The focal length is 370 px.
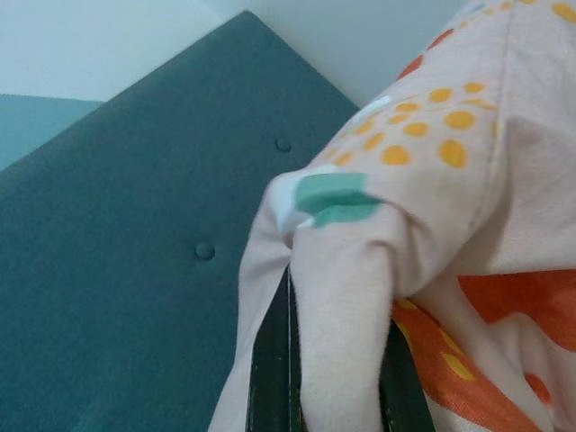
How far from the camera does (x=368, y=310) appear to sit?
0.214ft

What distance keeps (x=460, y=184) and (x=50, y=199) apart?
0.44m

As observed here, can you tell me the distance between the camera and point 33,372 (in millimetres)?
324

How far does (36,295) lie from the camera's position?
0.35 metres

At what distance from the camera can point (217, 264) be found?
0.46 metres

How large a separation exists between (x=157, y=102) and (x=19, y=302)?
0.32m

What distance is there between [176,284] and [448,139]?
394mm

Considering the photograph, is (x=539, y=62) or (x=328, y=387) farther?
(x=539, y=62)

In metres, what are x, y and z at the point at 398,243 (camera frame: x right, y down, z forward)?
(0.021, 0.006, 0.069)

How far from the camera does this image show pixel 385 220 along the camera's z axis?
70mm

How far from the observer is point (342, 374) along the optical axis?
62 millimetres

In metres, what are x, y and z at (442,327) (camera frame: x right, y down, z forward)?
(0.044, 0.033, 0.105)

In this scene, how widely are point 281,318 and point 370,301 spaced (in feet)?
0.06

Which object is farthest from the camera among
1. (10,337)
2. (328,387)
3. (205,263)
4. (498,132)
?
(205,263)

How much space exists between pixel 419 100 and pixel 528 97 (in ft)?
0.09

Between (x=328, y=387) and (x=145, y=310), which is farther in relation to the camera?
(x=145, y=310)

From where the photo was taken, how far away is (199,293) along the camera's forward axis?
1.424 feet

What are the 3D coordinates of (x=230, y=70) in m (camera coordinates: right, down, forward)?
(-0.104, -0.255, 0.657)

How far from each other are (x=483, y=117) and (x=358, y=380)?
0.07m

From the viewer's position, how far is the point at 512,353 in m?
0.13

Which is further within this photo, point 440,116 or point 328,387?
point 440,116

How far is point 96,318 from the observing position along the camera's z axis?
14.49 inches

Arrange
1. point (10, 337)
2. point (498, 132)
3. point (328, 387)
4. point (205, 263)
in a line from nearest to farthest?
point (328, 387) < point (498, 132) < point (10, 337) < point (205, 263)
